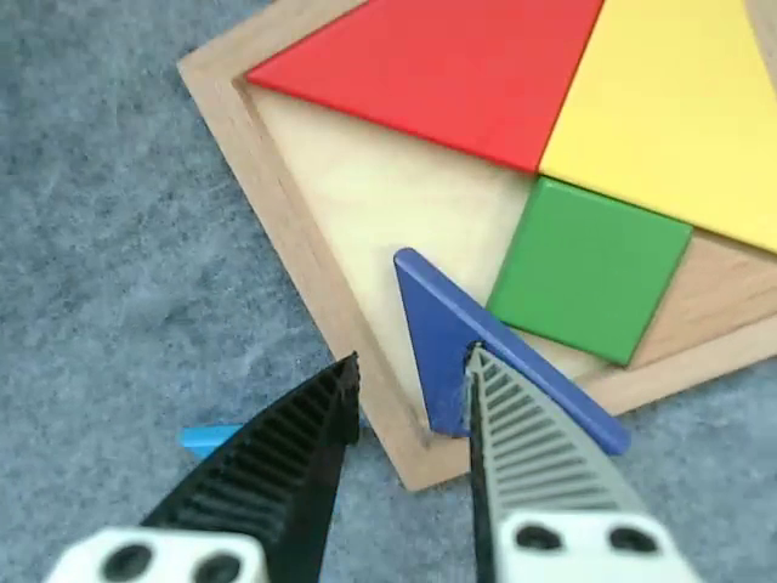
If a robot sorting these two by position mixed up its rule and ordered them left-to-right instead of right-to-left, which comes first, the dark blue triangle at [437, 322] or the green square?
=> The dark blue triangle
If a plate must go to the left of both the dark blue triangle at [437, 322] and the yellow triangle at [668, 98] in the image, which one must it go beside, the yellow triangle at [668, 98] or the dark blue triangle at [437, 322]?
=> The dark blue triangle
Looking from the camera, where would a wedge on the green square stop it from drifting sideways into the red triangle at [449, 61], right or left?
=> Left
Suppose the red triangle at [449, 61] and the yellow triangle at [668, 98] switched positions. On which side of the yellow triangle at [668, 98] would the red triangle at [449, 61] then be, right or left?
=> Right
